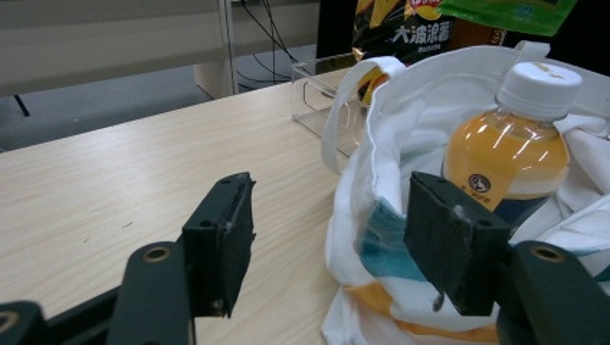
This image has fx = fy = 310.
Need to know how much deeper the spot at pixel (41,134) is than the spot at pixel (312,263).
Around 129.7 cm.
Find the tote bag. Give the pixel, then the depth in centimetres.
(373,216), 14.0 cm
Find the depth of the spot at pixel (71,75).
Around 126.5 cm.
